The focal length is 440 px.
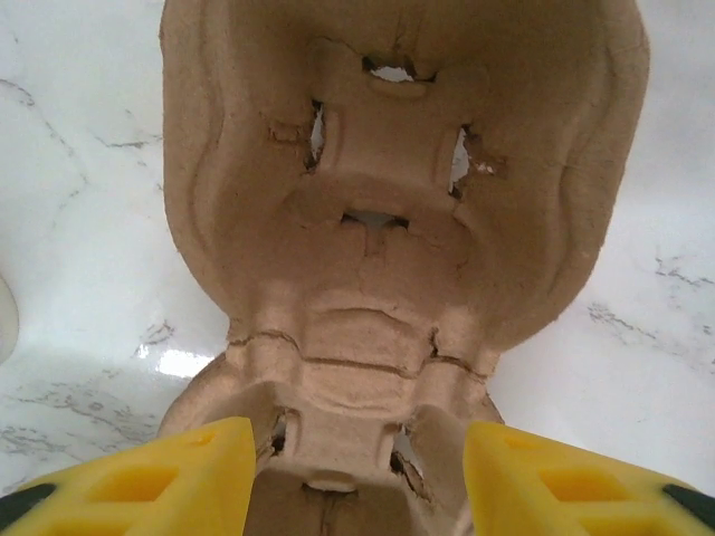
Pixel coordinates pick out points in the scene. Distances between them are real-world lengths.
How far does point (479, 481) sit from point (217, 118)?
0.310 ft

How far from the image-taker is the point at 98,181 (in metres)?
0.15

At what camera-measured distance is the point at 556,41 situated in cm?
10.0

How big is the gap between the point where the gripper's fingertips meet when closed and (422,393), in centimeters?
3.2

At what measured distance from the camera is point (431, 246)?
14.4cm

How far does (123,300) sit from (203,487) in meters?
0.12

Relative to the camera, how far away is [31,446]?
184 millimetres

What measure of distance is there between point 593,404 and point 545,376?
0.98 inches

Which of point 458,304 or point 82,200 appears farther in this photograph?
point 82,200

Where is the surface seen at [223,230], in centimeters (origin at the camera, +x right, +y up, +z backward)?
(-3.3, 1.0, -11.0)

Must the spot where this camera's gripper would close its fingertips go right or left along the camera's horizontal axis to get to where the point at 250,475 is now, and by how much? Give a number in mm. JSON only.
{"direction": "left", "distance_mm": 23}

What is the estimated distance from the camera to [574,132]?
101mm

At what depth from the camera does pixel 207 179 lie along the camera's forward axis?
0.341ft

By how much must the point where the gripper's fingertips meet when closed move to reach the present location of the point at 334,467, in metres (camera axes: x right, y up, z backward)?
(-0.009, -0.040, -0.078)

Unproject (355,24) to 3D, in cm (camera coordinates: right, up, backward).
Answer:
(0.0, 6.6, -11.6)

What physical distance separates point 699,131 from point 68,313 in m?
0.24

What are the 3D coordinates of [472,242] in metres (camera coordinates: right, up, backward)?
(0.036, 0.009, -0.138)

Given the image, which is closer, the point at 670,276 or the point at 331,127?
the point at 331,127

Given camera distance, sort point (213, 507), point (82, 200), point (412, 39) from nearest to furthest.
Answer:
point (213, 507)
point (412, 39)
point (82, 200)

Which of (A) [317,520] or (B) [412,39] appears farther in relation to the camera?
(A) [317,520]

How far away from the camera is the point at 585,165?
10.1 cm

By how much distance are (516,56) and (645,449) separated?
0.17 meters

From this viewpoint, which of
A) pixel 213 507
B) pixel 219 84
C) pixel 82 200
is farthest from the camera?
pixel 82 200

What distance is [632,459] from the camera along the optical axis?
0.19 meters

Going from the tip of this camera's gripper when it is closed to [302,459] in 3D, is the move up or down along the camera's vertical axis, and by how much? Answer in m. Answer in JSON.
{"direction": "down", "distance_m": 0.037}

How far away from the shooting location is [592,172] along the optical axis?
0.330ft

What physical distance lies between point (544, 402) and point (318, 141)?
0.14m
